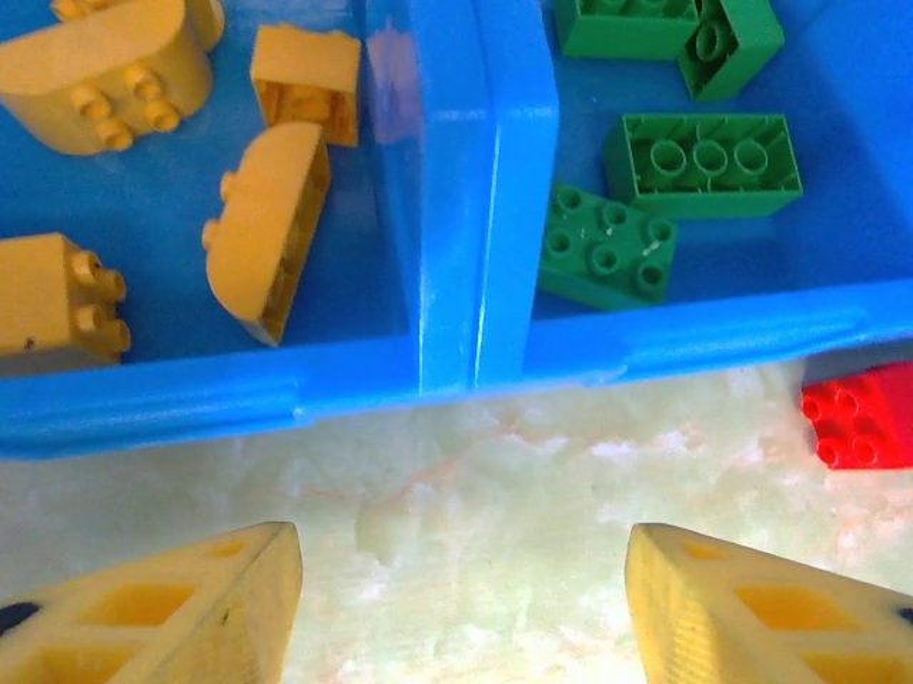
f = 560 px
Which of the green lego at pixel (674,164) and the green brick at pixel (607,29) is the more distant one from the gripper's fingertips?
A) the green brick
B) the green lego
A
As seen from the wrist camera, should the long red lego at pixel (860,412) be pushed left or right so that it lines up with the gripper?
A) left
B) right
A
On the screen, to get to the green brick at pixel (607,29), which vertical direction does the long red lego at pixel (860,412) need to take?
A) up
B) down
A
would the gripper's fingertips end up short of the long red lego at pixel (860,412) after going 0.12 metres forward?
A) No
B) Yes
A
